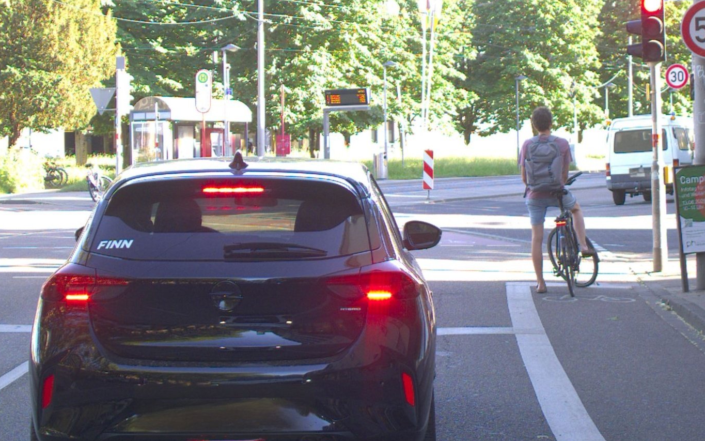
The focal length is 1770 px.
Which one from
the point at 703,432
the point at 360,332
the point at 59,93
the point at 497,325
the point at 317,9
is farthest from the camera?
the point at 317,9

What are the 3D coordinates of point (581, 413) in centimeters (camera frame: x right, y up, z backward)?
(130, -109, -1007)

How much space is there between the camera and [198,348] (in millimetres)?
6959

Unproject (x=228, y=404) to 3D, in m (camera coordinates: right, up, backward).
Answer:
(-0.48, -0.71, -6.91)

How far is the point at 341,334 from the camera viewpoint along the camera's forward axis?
275 inches

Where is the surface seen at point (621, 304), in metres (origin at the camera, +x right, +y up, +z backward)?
(2.58, -0.80, -17.02)

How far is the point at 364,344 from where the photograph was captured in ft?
22.8

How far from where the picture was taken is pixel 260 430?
22.7ft

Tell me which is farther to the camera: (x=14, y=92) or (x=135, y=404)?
(x=14, y=92)

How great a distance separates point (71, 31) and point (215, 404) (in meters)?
56.6

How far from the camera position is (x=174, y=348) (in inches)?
276

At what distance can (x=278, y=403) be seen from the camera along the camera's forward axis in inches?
272

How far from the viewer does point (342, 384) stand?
689 centimetres

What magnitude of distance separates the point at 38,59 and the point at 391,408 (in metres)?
58.4

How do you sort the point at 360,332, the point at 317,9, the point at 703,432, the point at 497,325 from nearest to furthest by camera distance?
the point at 360,332 < the point at 703,432 < the point at 497,325 < the point at 317,9

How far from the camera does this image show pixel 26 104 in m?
63.9

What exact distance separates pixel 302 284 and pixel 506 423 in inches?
119

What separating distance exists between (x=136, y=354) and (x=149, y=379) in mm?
113

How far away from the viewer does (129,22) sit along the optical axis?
64458 millimetres

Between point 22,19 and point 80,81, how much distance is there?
311 centimetres

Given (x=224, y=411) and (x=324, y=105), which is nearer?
(x=224, y=411)

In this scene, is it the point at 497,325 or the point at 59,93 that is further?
the point at 59,93

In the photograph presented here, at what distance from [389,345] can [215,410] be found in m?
0.72
